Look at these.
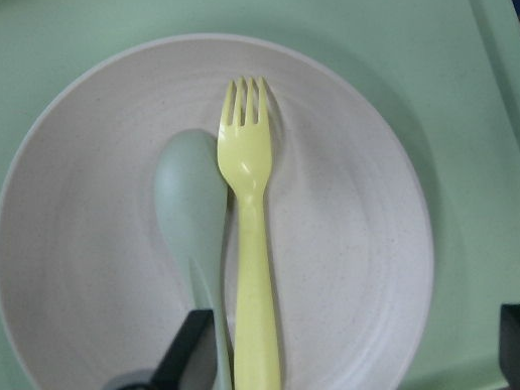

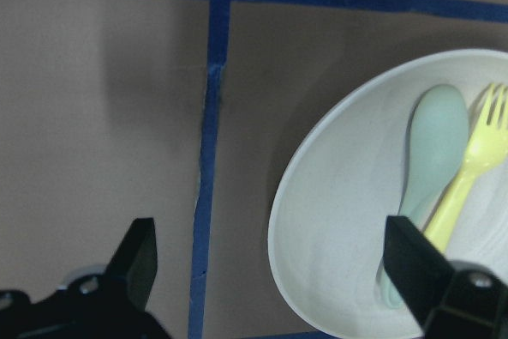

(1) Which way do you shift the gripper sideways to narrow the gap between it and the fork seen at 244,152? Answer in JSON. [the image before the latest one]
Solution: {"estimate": "left"}
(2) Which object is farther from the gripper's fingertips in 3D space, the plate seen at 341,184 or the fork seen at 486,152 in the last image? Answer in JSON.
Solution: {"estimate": "fork"}
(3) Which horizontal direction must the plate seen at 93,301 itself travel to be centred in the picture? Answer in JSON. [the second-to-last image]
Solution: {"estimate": "right"}
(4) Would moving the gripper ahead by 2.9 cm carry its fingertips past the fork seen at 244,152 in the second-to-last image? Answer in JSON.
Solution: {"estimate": false}
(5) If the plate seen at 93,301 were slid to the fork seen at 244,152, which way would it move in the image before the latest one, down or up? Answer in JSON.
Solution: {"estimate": "up"}
